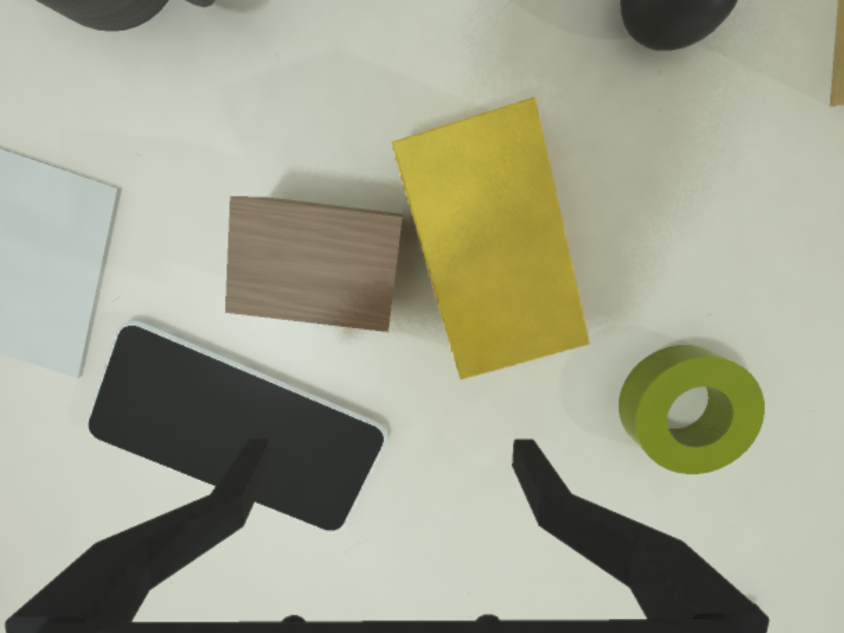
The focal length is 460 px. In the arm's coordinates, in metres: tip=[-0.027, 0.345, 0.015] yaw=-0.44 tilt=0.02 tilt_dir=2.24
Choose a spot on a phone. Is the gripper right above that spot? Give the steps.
Phone: pixel (224, 406)
Where the gripper would land: (395, 364)
Error right in the image ~ -0.087 m
Error up in the image ~ -0.021 m
Image right, in the arm's axes = (cos(yaw), sin(yaw)) = (cos(-0.44), sin(-0.44)) = (0.905, -0.426)
Image up, in the arm's axes = (-sin(yaw), cos(yaw)) = (0.426, 0.905)
Move = error right * image right + error up * image up = -0.087 * (0.905, -0.426) + (-0.021) * (0.426, 0.905) = (-0.088, 0.018) m
Goal = tip + move = (-0.027, 0.345) + (-0.088, 0.018) = (-0.115, 0.363) m
Length of the move = sqrt((-0.088)**2 + 0.018**2) = 0.090 m
Lined up (within 0.02 m)? 0.090 >= 0.02, so no
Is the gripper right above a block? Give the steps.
Block: pixel (312, 262)
Where the gripper would land: (395, 364)
Error right in the image ~ -0.032 m
Error up in the image ~ 0.060 m
Image right, in the arm's axes = (cos(yaw), sin(yaw)) = (cos(-0.44), sin(-0.44)) = (0.905, -0.426)
Image up, in the arm's axes = (-sin(yaw), cos(yaw)) = (0.426, 0.905)
Move = error right * image right + error up * image up = -0.032 * (0.905, -0.426) + 0.060 * (0.426, 0.905) = (-0.003, 0.068) m
Goal = tip + move = (-0.027, 0.345) + (-0.003, 0.068) = (-0.030, 0.413) m
Length of the move = sqrt((-0.003)**2 + 0.068**2) = 0.068 m
Lined up (within 0.02 m)? 0.068 >= 0.02, so no
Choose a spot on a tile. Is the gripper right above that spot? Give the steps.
Tile: pixel (28, 255)
Where the gripper would land: (395, 364)
Error right in the image ~ -0.181 m
Error up in the image ~ 0.055 m
Image right, in the arm's axes = (cos(yaw), sin(yaw)) = (cos(-0.44), sin(-0.44)) = (0.905, -0.426)
Image up, in the arm's axes = (-sin(yaw), cos(yaw)) = (0.426, 0.905)
Move = error right * image right + error up * image up = -0.181 * (0.905, -0.426) + 0.055 * (0.426, 0.905) = (-0.140, 0.127) m
Goal = tip + move = (-0.027, 0.345) + (-0.140, 0.127) = (-0.167, 0.472) m
Length of the move = sqrt((-0.140)**2 + 0.127**2) = 0.189 m
Lined up (within 0.02 m)? 0.189 >= 0.02, so no
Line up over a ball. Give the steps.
Ball: pixel (679, 2)
Where the gripper would land: (395, 364)
Error right in the image ~ 0.104 m
Error up in the image ~ 0.156 m
Image right, in the arm's axes = (cos(yaw), sin(yaw)) = (cos(-0.44), sin(-0.44)) = (0.905, -0.426)
Image up, in the arm's axes = (-sin(yaw), cos(yaw)) = (0.426, 0.905)
Move = error right * image right + error up * image up = 0.104 * (0.905, -0.426) + 0.156 * (0.426, 0.905) = (0.161, 0.097) m
Goal = tip + move = (-0.027, 0.345) + (0.161, 0.097) = (0.134, 0.442) m
Length of the move = sqrt(0.161**2 + 0.097**2) = 0.188 m
Lined up to begin with (within 0.02 m)? 0.188 >= 0.02, so no
